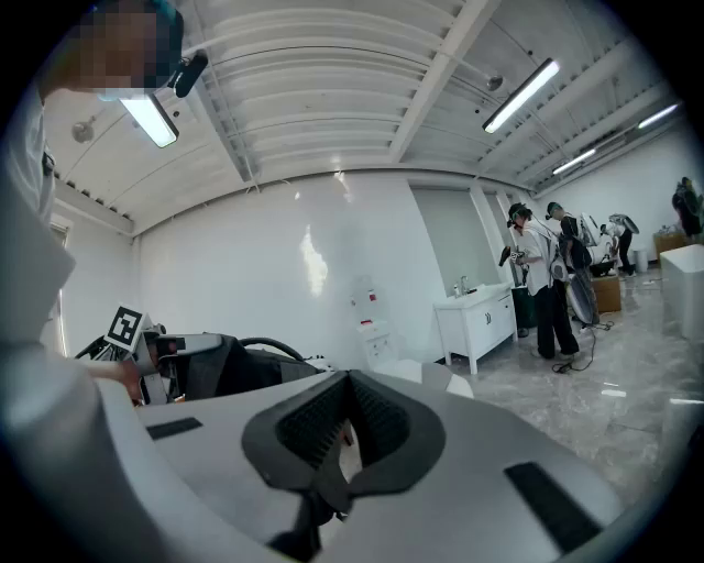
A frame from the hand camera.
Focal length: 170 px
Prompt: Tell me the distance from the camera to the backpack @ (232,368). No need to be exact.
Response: 0.2m

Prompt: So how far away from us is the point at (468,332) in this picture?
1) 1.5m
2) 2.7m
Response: 1)

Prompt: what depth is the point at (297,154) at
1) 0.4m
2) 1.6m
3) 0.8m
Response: 2)

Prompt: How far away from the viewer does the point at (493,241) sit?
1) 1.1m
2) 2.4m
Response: 2)

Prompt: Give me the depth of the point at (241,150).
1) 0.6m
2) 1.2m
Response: 2)

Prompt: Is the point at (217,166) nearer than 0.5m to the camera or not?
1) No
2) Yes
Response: 1)

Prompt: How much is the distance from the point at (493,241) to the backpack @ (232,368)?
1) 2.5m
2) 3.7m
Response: 2)

